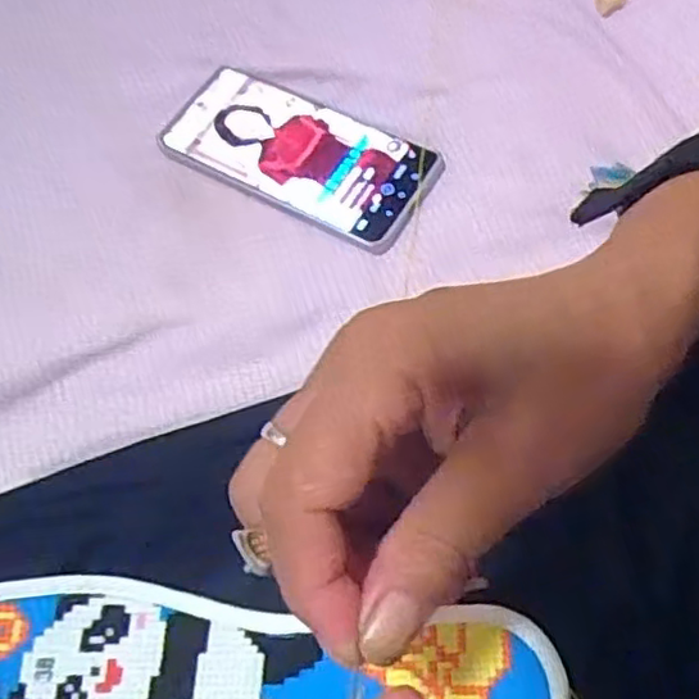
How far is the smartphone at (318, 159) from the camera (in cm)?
46.2
